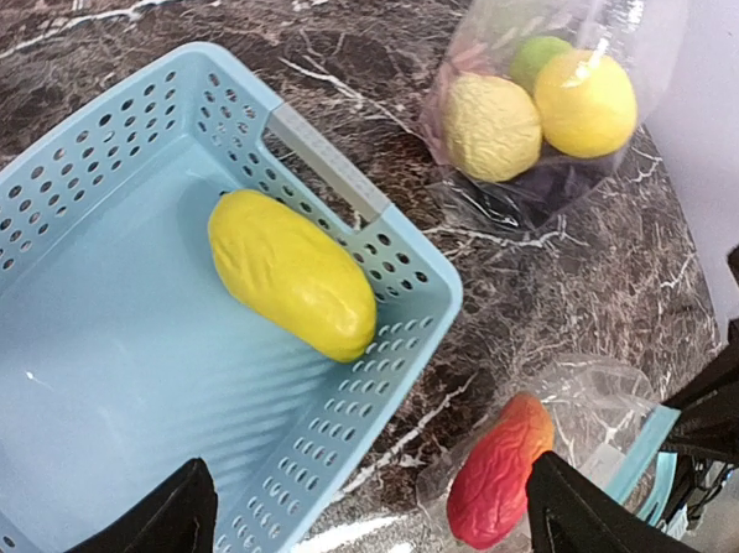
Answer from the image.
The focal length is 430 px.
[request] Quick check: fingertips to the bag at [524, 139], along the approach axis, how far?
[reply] 20.4 cm
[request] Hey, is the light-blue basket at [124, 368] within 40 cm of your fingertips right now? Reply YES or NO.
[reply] YES
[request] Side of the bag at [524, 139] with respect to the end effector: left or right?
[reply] Right
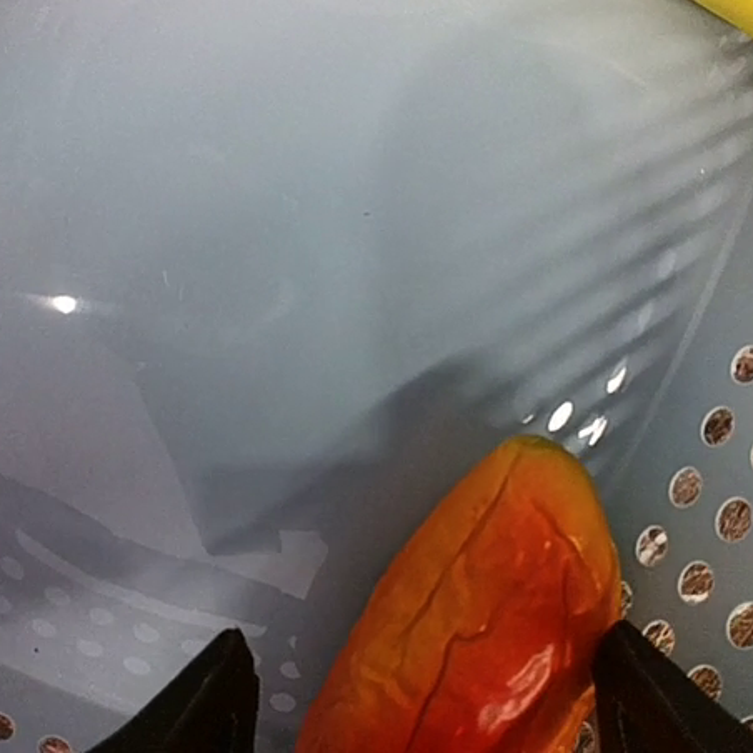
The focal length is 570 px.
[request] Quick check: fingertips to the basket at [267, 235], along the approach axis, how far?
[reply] 3.9 cm
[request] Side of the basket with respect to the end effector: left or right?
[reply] Left
